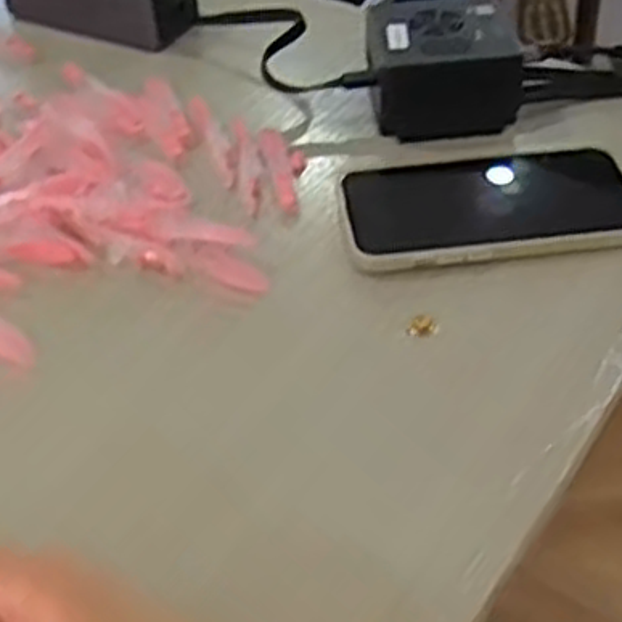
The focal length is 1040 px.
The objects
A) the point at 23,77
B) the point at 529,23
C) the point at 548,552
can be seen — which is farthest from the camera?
the point at 529,23

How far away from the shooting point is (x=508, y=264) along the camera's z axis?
0.479 meters

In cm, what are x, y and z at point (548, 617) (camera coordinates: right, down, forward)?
(24.7, 31.8, 108.6)

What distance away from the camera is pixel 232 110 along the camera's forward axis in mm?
581

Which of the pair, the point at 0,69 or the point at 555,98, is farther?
the point at 0,69

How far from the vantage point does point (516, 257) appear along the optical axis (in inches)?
18.92

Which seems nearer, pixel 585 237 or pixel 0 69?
pixel 585 237

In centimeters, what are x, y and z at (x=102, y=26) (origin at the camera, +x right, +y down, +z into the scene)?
(-13.1, -17.9, 65.1)

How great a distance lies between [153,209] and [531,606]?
2.443 ft

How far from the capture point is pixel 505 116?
55.3 cm

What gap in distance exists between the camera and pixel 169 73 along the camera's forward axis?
0.622 metres

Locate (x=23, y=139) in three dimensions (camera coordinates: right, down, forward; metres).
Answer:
(-0.158, -0.095, 0.571)

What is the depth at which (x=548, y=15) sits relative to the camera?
6.133 ft

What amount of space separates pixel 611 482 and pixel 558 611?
245 millimetres

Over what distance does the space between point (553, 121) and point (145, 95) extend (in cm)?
22.9

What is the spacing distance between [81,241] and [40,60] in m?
0.191

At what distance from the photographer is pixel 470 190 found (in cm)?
51.9

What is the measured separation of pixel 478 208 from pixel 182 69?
0.215 m

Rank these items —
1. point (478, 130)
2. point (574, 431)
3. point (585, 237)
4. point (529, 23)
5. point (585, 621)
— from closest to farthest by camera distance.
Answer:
1. point (574, 431)
2. point (585, 237)
3. point (478, 130)
4. point (585, 621)
5. point (529, 23)

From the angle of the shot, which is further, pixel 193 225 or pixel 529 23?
pixel 529 23

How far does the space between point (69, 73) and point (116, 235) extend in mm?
164

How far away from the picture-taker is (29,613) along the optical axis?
279mm

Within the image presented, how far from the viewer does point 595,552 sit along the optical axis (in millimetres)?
1238
